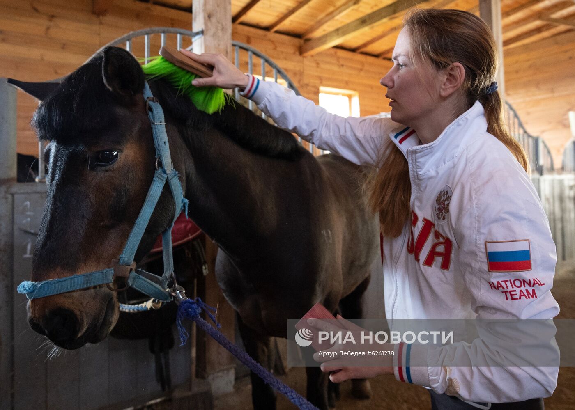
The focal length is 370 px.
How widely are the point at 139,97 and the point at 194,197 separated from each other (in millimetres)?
333

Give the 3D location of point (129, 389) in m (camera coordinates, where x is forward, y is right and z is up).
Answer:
(2.08, -0.88, -1.03)

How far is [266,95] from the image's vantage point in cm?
128

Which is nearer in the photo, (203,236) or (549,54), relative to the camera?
(203,236)

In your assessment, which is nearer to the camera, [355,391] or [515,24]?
[355,391]

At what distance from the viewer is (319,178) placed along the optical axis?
1616 mm

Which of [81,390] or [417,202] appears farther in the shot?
[81,390]

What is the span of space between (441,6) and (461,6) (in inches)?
68.6

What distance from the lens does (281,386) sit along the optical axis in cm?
85

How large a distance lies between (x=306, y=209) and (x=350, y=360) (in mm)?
735

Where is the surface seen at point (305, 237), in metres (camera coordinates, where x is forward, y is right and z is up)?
(1.42, 0.07, -0.13)

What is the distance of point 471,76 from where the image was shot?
0.93 metres

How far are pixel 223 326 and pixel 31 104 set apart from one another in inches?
146

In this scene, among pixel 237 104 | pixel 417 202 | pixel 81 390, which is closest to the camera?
pixel 417 202

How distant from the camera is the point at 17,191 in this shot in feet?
5.80

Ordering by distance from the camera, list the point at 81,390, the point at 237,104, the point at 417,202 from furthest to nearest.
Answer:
the point at 81,390 > the point at 237,104 > the point at 417,202

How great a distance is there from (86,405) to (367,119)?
1.97 m

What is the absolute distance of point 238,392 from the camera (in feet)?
7.89

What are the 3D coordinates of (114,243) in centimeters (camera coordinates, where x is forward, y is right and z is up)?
(93, -43, -10)

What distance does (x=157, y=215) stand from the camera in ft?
3.30

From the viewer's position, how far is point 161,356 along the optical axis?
7.30 feet

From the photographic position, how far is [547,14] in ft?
19.7

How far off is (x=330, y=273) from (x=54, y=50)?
4742 millimetres
